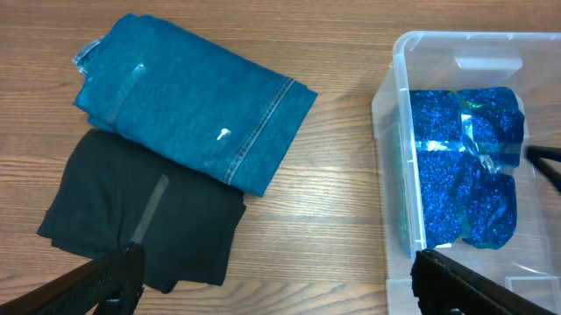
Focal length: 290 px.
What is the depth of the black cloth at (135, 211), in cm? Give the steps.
Actual span: about 23.8 cm
Edge pixels: (61, 180), (229, 251)
Span in pixels = sqrt((229 - 61)^2 + (251 - 180)^2) = 182 px
Depth = focal length * actual span / span in pixels = 290 * 23.8 / 182 = 37.9 cm
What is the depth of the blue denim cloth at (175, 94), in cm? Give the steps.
Actual span: about 31.1 cm
Edge pixels: (81, 51), (288, 146)
Span in pixels = sqrt((288 - 81)^2 + (146 - 51)^2) = 228 px
Depth = focal length * actual span / span in pixels = 290 * 31.1 / 228 = 39.6 cm
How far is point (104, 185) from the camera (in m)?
0.37
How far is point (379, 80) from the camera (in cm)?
46.0
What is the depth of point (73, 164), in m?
0.37
